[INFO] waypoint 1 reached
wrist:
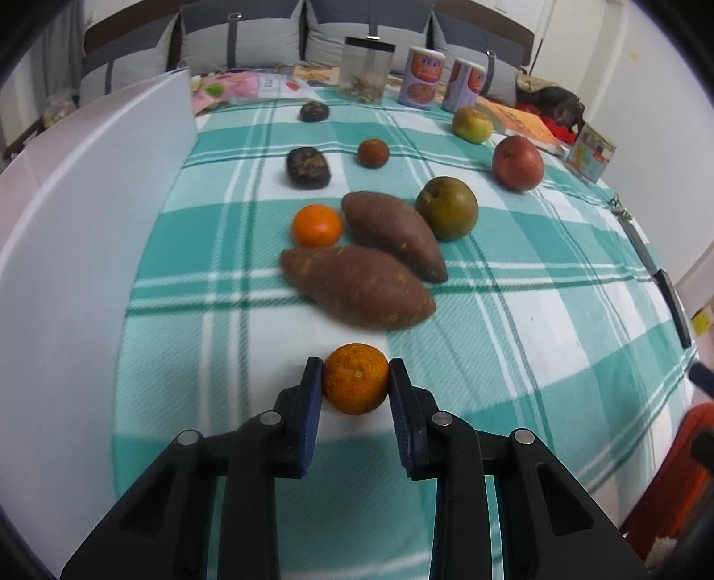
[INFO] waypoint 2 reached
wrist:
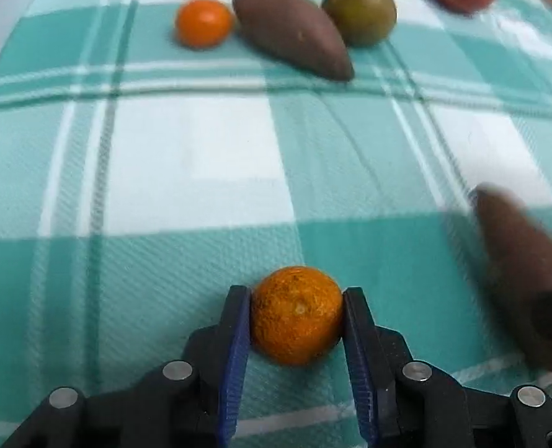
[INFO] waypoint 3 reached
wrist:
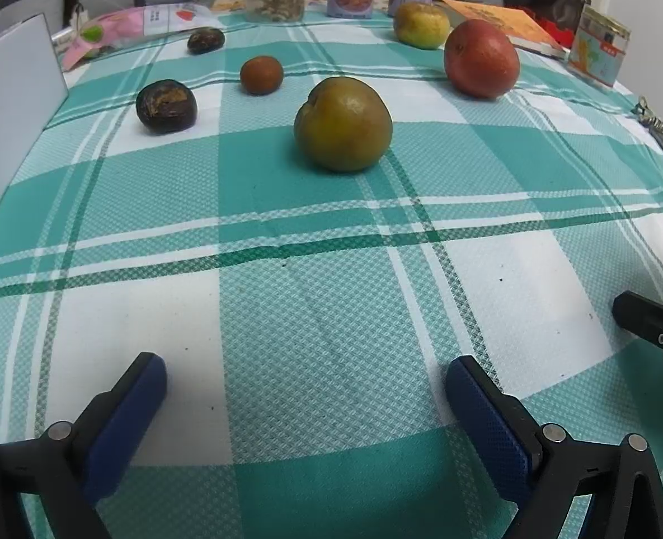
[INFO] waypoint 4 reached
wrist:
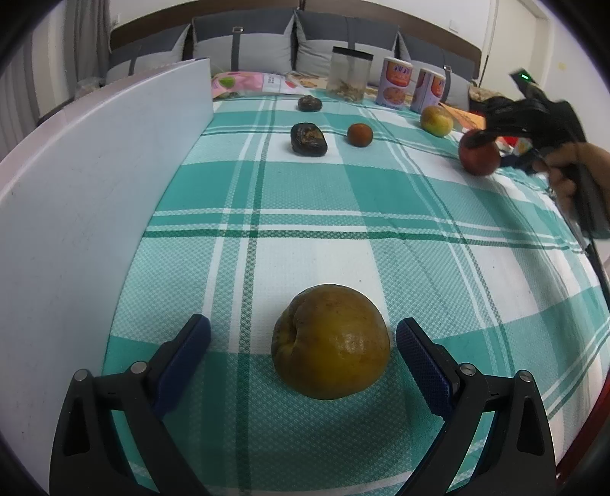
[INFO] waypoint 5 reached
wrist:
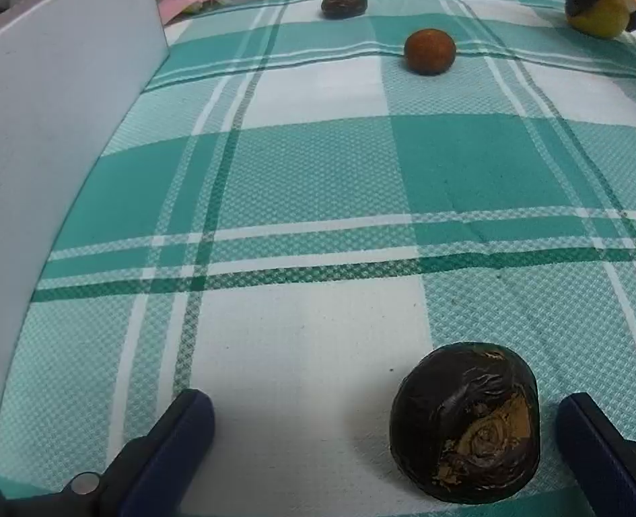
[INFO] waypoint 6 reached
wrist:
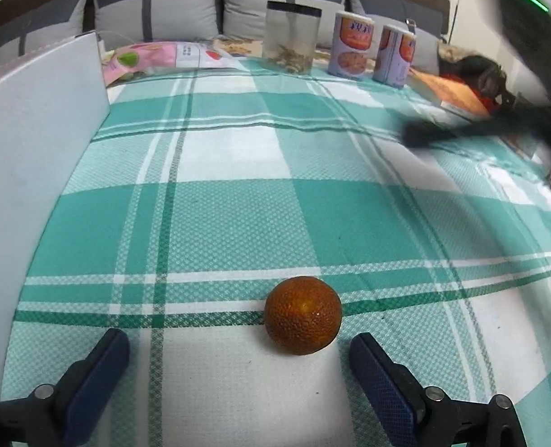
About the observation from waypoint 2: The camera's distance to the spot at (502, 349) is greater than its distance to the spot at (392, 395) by 6.5 cm.
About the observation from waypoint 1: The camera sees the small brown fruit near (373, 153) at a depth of 23.9 cm.
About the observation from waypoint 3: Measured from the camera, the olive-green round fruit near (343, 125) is 14.7 cm away.
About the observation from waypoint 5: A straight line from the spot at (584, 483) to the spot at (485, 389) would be 3.8 cm long.
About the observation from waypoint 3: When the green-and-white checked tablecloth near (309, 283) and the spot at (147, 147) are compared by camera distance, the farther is the spot at (147, 147).
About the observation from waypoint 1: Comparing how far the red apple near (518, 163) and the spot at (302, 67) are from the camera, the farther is the spot at (302, 67).
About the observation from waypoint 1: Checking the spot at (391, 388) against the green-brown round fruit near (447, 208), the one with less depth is the spot at (391, 388).
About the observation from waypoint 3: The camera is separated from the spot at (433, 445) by 10.0 cm.
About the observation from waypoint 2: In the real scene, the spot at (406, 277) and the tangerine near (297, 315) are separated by 6.0 cm, point to point.
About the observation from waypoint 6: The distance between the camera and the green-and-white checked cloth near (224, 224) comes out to 15.5 cm.
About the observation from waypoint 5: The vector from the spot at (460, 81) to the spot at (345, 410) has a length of 20.2 cm.
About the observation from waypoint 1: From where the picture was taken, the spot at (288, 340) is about 14.6 cm away.
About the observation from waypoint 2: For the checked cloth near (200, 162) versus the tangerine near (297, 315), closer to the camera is the tangerine.
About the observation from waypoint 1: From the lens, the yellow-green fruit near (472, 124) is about 31.9 cm away.
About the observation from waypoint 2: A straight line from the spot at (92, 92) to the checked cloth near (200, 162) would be 7.5 cm long.
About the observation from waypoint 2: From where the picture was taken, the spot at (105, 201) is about 14.5 cm away.
